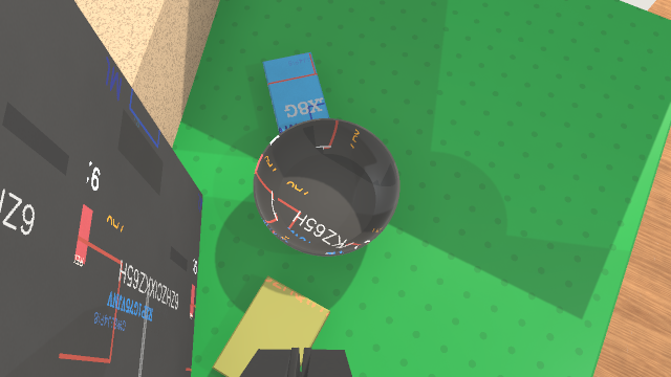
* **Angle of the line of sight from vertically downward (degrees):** 21
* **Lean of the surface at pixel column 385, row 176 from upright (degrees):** 26
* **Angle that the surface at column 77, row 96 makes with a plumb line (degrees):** 0
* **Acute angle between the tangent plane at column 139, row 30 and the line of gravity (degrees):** 90
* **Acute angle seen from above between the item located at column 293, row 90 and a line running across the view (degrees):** 76
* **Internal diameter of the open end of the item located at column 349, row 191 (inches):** 3.1
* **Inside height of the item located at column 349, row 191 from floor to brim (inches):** 1.0
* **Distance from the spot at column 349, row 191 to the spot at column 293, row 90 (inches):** 2.9
